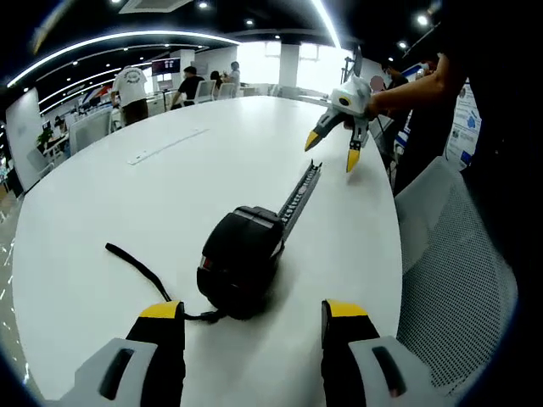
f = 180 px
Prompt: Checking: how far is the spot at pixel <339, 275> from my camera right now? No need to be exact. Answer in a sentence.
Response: The depth is 18 cm.

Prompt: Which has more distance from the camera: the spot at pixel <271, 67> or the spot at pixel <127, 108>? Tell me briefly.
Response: Looks like the spot at pixel <271, 67>.

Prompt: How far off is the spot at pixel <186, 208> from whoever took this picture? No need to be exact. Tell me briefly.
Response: Somewhere near 25 cm.

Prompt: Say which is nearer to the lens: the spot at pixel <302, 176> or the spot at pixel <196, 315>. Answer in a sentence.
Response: I'd say the spot at pixel <196, 315>.

